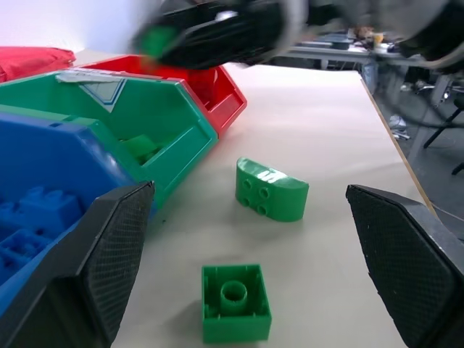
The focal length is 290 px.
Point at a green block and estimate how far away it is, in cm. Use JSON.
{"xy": [272, 193], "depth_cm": 20.9}
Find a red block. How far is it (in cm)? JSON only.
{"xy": [212, 87], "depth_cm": 33.3}
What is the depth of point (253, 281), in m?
0.148
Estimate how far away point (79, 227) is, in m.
0.067
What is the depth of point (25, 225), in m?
0.184
